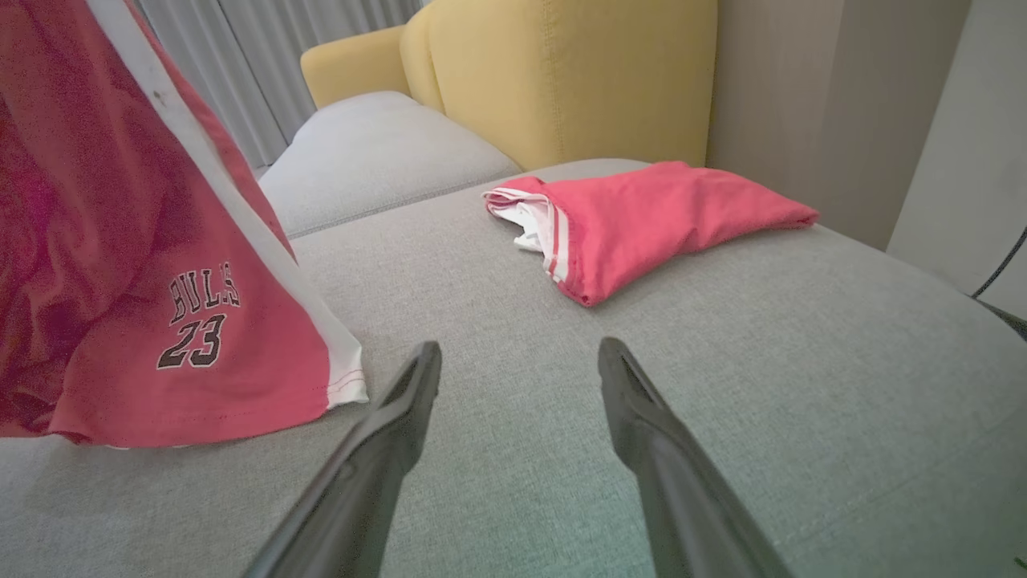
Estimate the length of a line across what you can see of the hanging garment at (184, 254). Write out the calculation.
Physical size ≈ 17.7 cm
Edge pixels: (184, 79), (184, 445)
Size in pixels = 445 - 79 = 366 px
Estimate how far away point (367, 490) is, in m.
0.07
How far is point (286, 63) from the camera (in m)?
2.99
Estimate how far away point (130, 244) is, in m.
0.20
